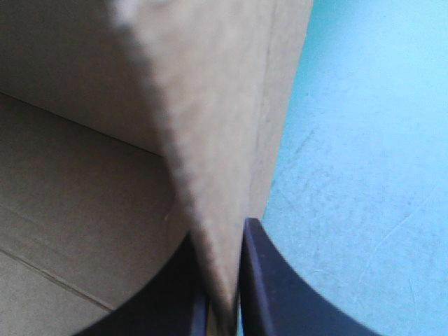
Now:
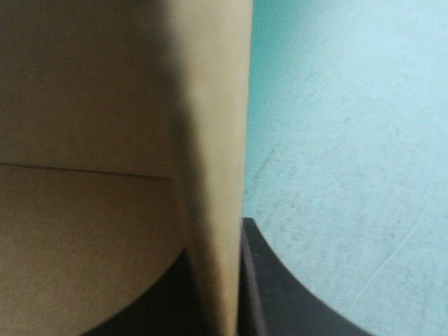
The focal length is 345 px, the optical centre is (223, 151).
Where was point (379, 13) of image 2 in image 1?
[406, 30]
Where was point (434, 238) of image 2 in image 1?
[443, 208]
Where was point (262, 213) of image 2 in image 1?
[301, 178]
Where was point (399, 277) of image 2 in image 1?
[412, 234]
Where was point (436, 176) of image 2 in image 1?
out of view
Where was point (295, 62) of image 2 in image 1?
[333, 64]
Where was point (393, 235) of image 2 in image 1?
[409, 203]
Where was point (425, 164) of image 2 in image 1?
[439, 152]
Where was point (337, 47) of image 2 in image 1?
[370, 55]
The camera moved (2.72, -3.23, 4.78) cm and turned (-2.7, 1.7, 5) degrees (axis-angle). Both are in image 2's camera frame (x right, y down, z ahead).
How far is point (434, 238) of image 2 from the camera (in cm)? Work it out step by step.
In image 1: (443, 208)
Lens distortion: small
Corrected for the turn = (443, 208) rotated by (2.7, -1.7, -5) degrees = (431, 172)
Disparity in y = 172 - 238 = -66 px
Pixels from centre = 172 - 151 = 21 px
Depth = (focal length × move down - pixels from centre × move ahead) / disparity = (345 × (-3.23) - 21 × 4.78) / (-66) = (-1114.35 - 100.38) / (-66) = -1214.73 / (-66) = 18.4 cm
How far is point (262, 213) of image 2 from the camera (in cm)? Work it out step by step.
In image 1: (301, 178)
Lens distortion: small
Corrected for the turn = (301, 178) rotated by (2.7, -1.7, -5) degrees = (291, 155)
Disparity in y = 155 - 213 = -58 px
Pixels from centre = 155 - 151 = 4 px
Depth = (focal length × move down - pixels from centre × move ahead) / disparity = (345 × (-3.23) - 4 × 4.78) / (-58) = (-1114.35 - 19.12) / (-58) = -1133.47 / (-58) = 19.5 cm
